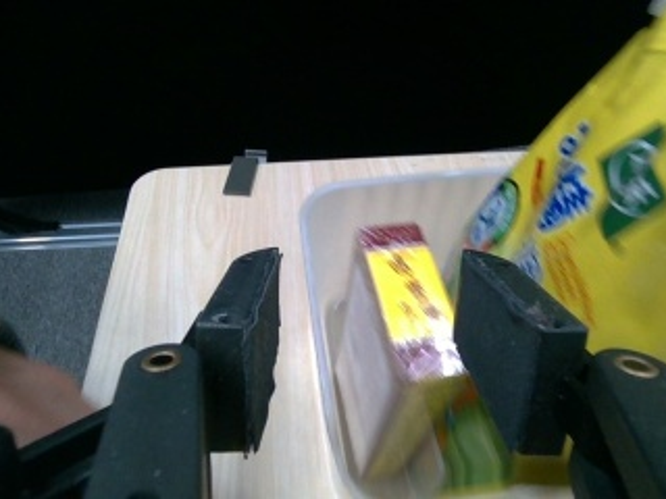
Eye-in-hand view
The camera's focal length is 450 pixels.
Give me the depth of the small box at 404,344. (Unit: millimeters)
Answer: The small box at 404,344 sits about 136 millimeters away.
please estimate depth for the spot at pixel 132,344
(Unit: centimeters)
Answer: 26.8 centimeters or so.
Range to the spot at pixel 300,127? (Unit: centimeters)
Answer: 90.1 centimeters from the camera.
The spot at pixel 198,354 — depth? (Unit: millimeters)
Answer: Estimated at 67 millimeters.
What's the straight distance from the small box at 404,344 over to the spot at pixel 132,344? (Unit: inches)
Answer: I get 7.7 inches.
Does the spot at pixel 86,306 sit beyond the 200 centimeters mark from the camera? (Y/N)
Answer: N
